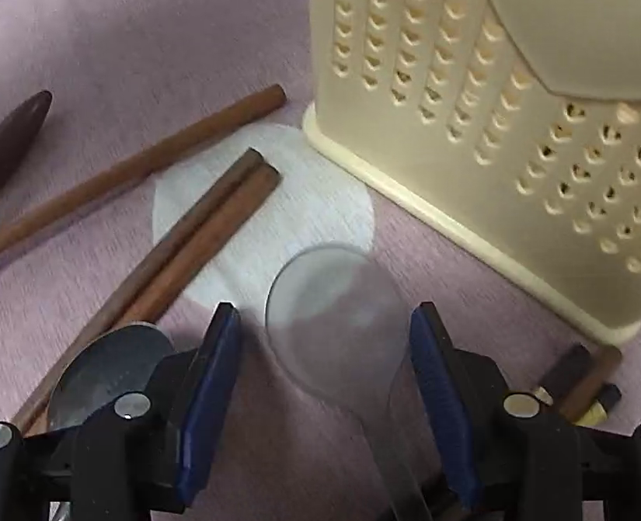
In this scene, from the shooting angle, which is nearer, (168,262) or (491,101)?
(491,101)

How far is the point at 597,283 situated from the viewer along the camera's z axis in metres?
0.116

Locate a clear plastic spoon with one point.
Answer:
(336, 314)

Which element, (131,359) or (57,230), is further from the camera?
(57,230)

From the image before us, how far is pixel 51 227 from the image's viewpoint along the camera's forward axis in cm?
13.5

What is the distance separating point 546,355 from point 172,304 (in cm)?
10.5

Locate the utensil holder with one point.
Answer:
[619,3]

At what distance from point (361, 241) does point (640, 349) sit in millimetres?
95

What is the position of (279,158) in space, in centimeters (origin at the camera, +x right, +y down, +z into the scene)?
(-1.3, -3.2, 14.7)

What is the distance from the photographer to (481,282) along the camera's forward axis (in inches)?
5.19

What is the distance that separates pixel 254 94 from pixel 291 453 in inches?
4.36

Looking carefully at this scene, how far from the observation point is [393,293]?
129 millimetres

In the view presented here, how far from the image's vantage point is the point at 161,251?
0.129 m

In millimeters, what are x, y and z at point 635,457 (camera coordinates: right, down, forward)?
(55, 37, 66)

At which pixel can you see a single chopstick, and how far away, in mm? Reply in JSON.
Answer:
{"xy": [47, 212], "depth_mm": 129}

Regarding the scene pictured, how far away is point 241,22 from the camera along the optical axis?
17.3 centimetres

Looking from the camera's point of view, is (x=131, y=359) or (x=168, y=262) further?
(x=168, y=262)

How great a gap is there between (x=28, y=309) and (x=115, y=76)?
0.093 m

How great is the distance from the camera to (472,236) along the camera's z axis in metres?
0.137

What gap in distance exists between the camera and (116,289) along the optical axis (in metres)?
0.127
